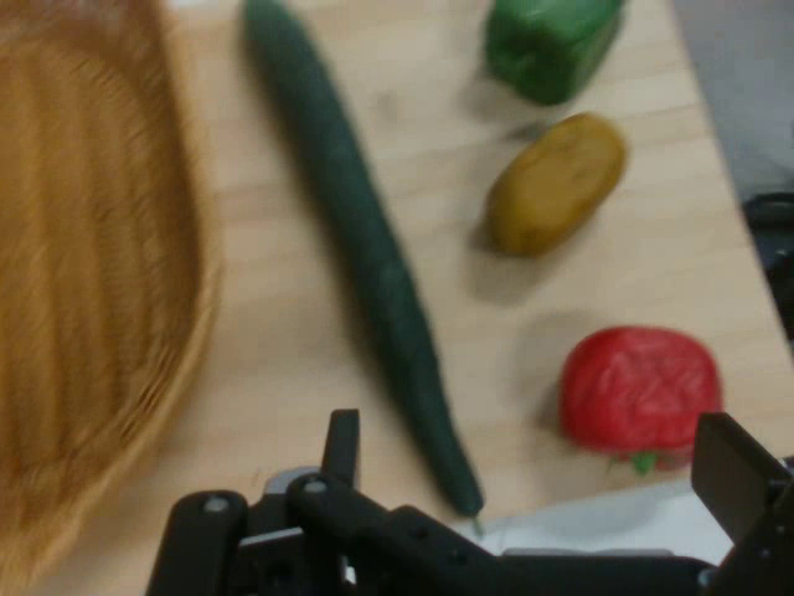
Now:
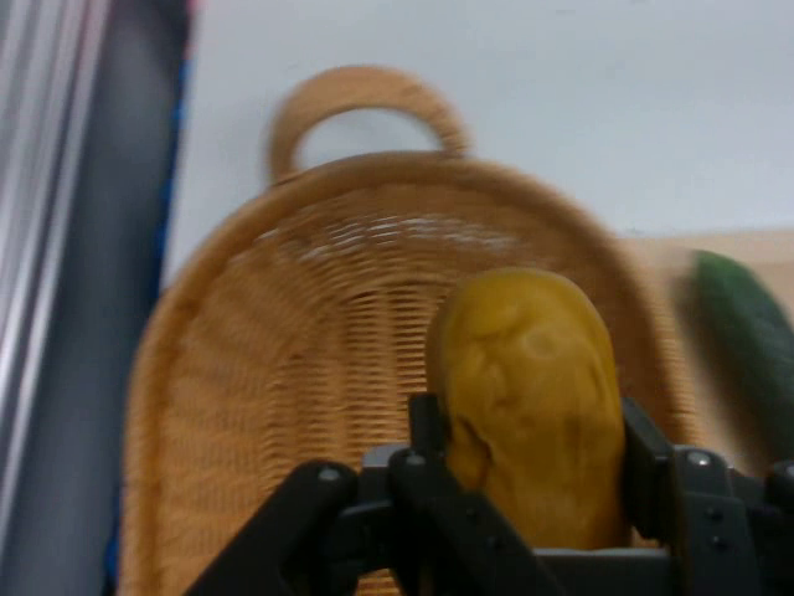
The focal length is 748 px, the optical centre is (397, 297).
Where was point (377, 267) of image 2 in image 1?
out of view
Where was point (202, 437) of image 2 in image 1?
out of view
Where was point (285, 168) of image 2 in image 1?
out of view
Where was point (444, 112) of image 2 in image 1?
out of view
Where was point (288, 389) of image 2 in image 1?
out of view
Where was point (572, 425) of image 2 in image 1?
out of view
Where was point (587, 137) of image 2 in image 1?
out of view
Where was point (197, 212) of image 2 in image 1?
out of view
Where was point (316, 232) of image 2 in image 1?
out of view
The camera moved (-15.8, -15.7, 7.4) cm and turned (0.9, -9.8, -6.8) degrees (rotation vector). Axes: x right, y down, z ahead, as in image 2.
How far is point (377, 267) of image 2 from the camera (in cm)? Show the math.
In image 1: out of view, so can't triangulate
Depth by eye ≈ 44.9 cm
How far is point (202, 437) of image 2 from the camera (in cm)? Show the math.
In image 1: out of view, so can't triangulate
Depth by eye ≈ 41.0 cm
